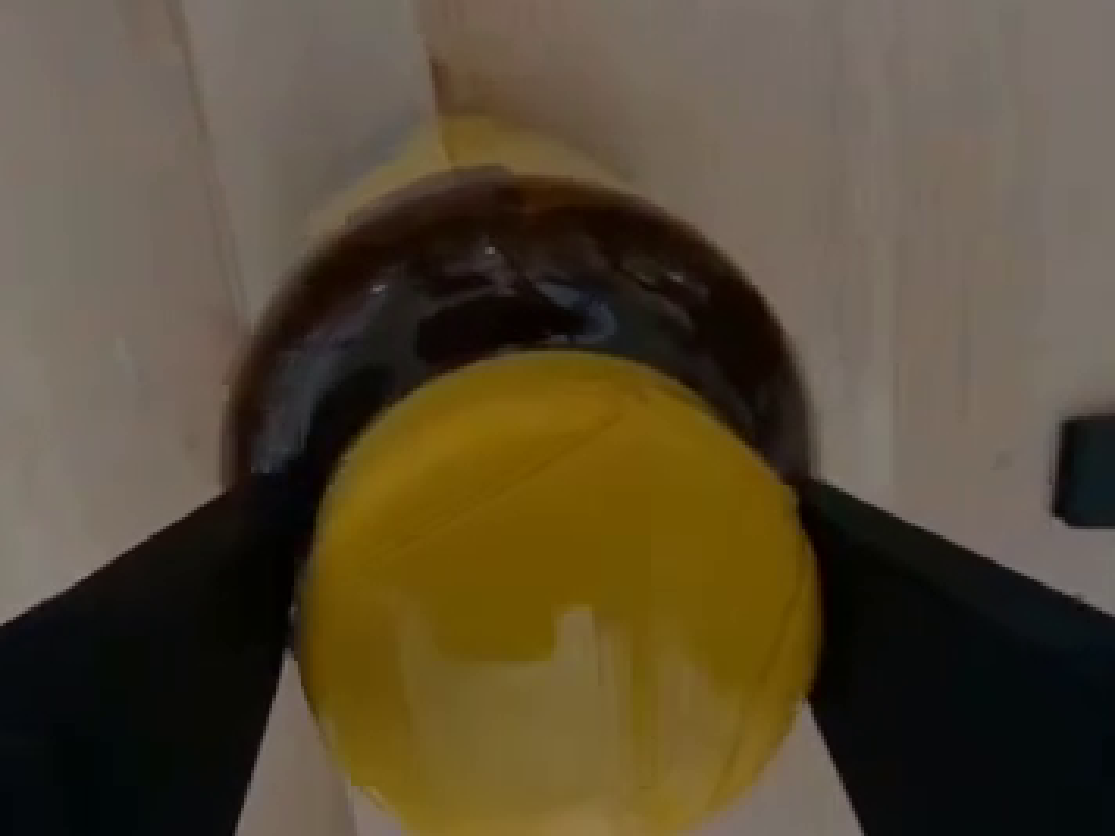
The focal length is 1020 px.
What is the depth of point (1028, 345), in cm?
23.1
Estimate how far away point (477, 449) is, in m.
0.08
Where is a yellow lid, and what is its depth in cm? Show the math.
Pixel: (559, 599)
Opposite edges: (302, 604), (815, 604)
Span in pixels = 815 - 302 = 513 px
Real span ~ 4.5 cm
Distance = focal length * real span / span in pixels = 1020 * 4.5 / 513 = 8.9 cm
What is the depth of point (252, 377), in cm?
11.7
